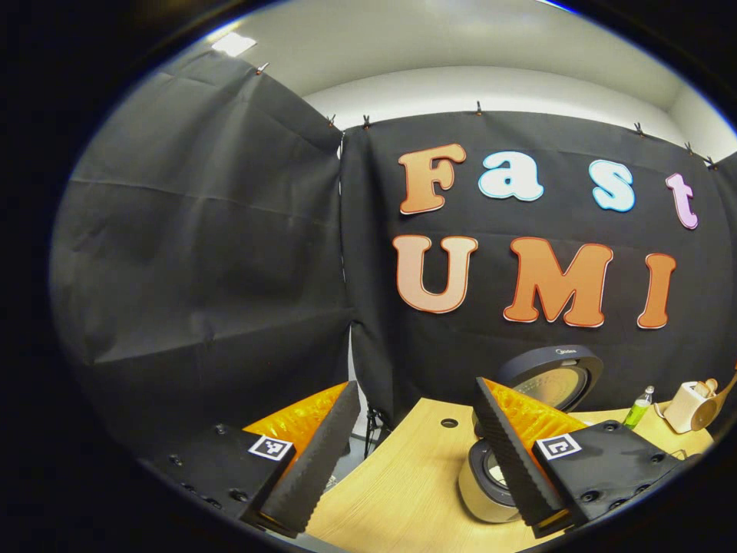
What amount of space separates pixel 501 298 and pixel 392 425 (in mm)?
968

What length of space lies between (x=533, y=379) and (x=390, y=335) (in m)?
0.801

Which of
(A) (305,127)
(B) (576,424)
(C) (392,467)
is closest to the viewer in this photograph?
(B) (576,424)

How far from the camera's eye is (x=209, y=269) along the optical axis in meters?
0.549

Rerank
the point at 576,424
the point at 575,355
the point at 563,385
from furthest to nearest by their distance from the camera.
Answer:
the point at 563,385
the point at 575,355
the point at 576,424

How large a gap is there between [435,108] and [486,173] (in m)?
0.497

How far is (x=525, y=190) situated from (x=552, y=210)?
12.8cm

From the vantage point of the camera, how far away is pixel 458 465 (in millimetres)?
415

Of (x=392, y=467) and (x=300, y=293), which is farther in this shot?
(x=300, y=293)

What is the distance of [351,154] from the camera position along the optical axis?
3.480 feet

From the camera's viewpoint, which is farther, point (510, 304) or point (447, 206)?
point (447, 206)

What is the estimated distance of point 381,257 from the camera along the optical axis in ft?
3.416

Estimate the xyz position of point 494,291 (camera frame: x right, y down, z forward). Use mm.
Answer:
(419, 57, 742)

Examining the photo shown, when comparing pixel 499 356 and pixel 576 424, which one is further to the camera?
pixel 499 356

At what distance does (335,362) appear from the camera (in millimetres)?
989

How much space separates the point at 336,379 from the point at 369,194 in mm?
933

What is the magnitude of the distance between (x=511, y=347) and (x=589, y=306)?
32.4 centimetres

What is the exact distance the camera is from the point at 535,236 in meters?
0.665

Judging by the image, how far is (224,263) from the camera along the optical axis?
590 mm

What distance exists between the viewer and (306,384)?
831mm

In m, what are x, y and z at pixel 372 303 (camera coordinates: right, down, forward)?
(0.016, 0.133, 1.057)

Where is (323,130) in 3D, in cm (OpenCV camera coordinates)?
(-24.3, -76.1, 94.3)

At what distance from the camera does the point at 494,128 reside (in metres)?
0.726
